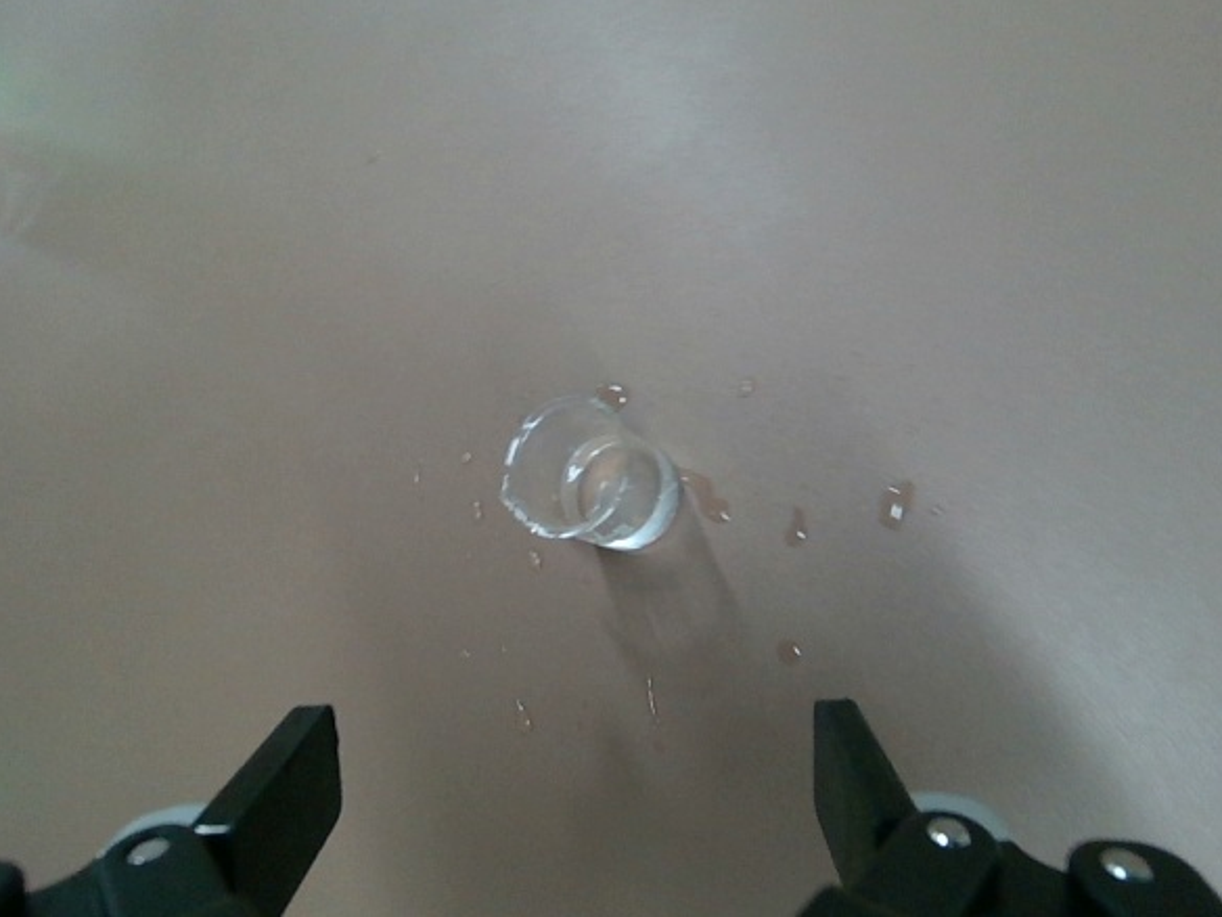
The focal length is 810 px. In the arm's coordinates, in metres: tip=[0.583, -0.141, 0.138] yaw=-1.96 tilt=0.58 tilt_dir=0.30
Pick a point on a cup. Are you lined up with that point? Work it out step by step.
Cup: pixel (582, 478)
Going straight down, the gripper lands at: (759, 699)
Error right in the image ~ -0.069 m
Error up in the image ~ 0.089 m
Image right, in the arm's axes = (cos(yaw), sin(yaw)) = (cos(-1.96), sin(-1.96)) = (-0.379, -0.925)
Image up, in the arm's axes = (-sin(yaw), cos(yaw)) = (0.925, -0.379)
Move = error right * image right + error up * image up = -0.069 * (-0.379, -0.925) + 0.089 * (0.925, -0.379) = (0.108, 0.030) m
Goal = tip + move = (0.583, -0.141) + (0.108, 0.030) = (0.691, -0.111) m
Length of the move = sqrt(0.108**2 + 0.030**2) = 0.112 m
Lined up (within 0.02 m)? 0.112 >= 0.02, so no
